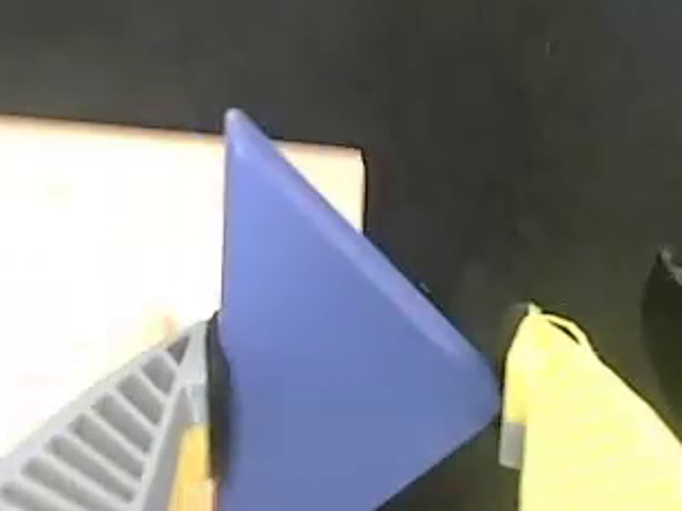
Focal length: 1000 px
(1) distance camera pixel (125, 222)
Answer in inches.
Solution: about 7.7 in
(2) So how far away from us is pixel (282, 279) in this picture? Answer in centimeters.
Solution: about 11.8 cm
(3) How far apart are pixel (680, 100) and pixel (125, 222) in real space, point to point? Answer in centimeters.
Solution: about 14.0 cm
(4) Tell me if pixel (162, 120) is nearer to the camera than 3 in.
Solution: no
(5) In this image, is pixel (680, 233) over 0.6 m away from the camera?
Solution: no
